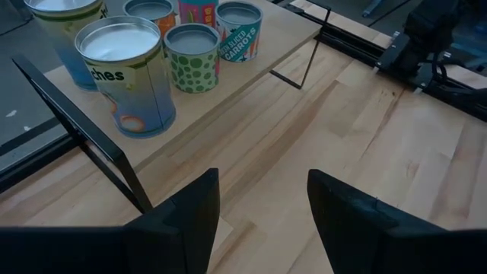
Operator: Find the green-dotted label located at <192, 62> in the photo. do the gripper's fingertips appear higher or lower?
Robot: Lower.
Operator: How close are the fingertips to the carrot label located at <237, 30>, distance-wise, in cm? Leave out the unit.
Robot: 26.0
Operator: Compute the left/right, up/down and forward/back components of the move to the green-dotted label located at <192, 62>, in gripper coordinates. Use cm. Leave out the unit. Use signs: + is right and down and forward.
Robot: -6.8, -4.3, 18.6
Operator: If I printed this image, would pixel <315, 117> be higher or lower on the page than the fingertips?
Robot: Higher.
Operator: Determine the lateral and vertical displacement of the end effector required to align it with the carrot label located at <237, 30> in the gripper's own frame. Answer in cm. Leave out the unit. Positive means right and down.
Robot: -2.0, -7.9
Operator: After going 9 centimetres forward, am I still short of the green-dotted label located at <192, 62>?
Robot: Yes.
